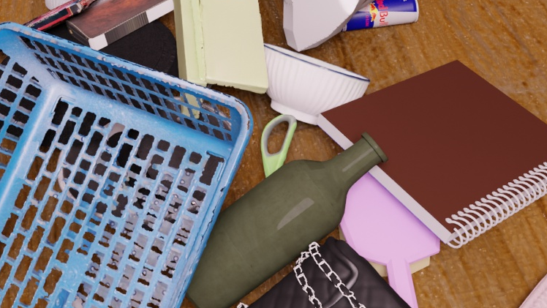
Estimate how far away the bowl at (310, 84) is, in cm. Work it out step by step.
Edge pixels: (264, 47), (369, 84)
True size ≈ 11.7 cm
Size in pixels = √((369 − 264)² + (84 − 47)²) = 111 px
Focal length ≈ 670 px
Depth = focal length × true size / size in pixels = 670 × 11.7 / 111 = 70.6 cm
